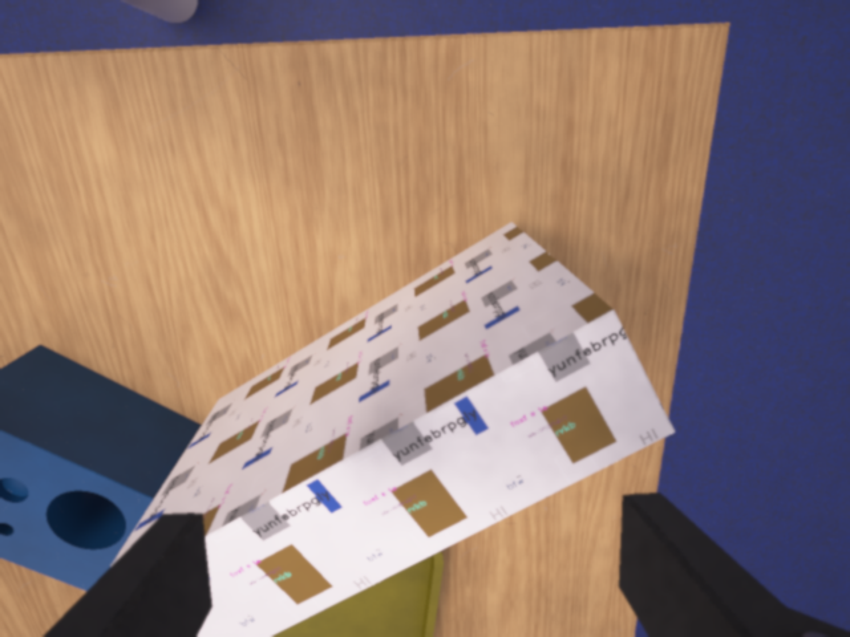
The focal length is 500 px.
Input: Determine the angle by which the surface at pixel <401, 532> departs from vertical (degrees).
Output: 90°
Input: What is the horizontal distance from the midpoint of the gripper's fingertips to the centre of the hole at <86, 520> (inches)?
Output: 9 inches
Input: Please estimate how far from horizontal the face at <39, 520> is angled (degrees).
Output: 1°
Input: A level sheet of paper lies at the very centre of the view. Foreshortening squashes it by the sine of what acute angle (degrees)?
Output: 68°
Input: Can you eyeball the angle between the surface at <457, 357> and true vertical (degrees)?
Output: 0°
